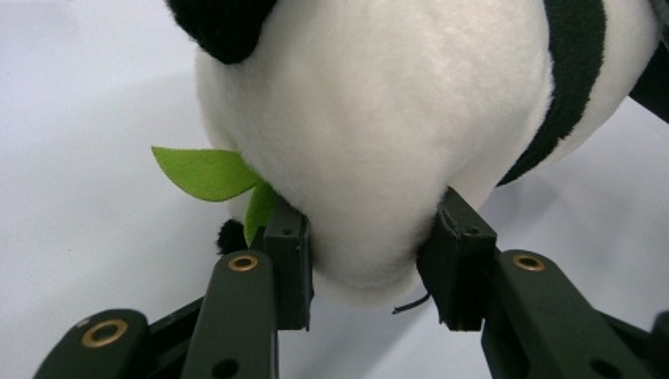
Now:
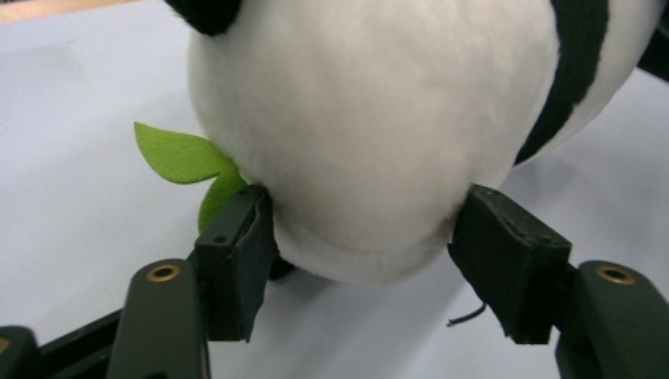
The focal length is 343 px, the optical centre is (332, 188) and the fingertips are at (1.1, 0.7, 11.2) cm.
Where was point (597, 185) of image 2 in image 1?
[576, 211]
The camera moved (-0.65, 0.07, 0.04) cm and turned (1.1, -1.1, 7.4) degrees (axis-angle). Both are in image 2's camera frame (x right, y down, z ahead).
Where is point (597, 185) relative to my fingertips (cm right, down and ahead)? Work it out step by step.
Same point in image 1: (576, 211)
Lens distortion: small
Corrected for the turn = (576, 211) rotated by (-1.1, 1.1, -7.4) degrees = (588, 185)
Shift in x = 588 - 597 = -9 px, too small to triangulate
Estimated depth: about 24.3 cm
Right of the camera: about 19.0 cm
Down from the camera: about -0.2 cm
Offset = (right, down, depth) - fingertips = (19.0, -0.2, 24.3) - (1.1, 0.7, 11.2) = (17.9, -0.9, 13.1) cm
Would the fingertips close on that exact spot? no
